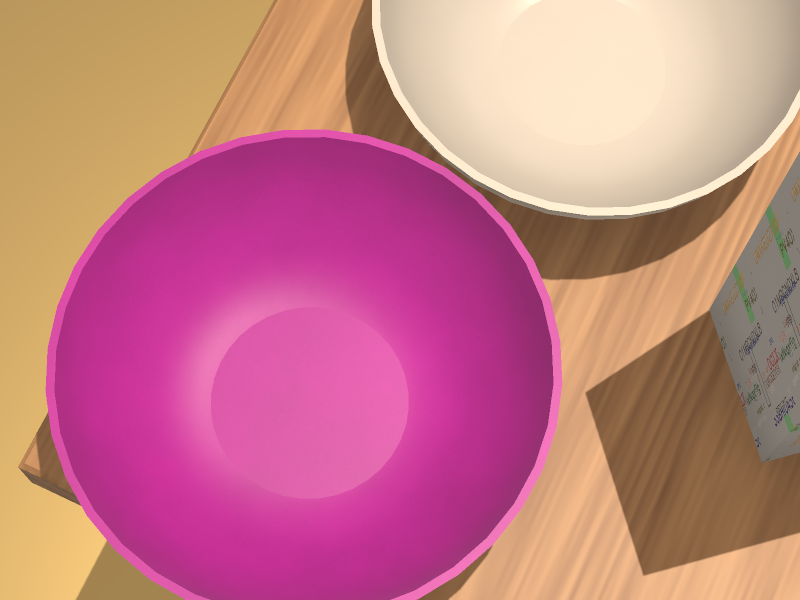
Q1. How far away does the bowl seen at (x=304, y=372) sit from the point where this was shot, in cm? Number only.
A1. 64.3

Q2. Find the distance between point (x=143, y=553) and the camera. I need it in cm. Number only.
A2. 58.1

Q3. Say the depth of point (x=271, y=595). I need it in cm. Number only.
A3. 59.0

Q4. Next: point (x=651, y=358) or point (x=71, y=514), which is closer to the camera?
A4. point (x=651, y=358)

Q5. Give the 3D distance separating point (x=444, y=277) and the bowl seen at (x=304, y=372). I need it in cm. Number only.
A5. 6.2

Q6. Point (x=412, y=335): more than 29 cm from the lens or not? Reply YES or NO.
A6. YES

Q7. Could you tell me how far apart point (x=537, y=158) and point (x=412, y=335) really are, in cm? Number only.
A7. 8.5

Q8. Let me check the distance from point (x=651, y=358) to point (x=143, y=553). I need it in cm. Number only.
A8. 20.1

